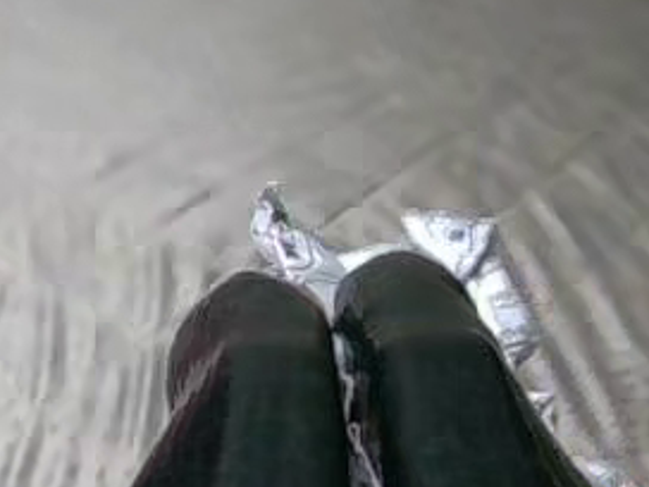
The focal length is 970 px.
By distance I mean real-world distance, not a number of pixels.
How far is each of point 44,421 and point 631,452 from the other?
0.357 meters

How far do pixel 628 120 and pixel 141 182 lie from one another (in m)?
0.470

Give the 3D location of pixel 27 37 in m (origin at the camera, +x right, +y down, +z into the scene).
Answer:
(-0.324, -0.224, 1.028)

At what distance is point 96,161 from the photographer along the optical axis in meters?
0.831

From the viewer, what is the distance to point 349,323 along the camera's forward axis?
0.087m

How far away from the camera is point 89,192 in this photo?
31.21 inches

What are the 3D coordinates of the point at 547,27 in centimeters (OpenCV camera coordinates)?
(25.2, -24.6, 112.3)

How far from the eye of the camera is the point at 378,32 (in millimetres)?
1083

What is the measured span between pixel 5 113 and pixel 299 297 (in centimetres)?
86.7

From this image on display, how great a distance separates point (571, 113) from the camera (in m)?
0.955

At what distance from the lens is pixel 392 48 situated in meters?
1.049

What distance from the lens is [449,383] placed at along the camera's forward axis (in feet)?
0.234

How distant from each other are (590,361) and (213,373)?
0.624 metres

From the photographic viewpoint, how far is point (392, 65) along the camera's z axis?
101.6 centimetres

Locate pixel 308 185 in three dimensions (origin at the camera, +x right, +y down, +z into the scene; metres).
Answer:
(-0.014, -0.049, 0.818)

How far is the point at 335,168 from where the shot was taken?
84.6 cm

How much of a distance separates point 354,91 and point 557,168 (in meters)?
0.214
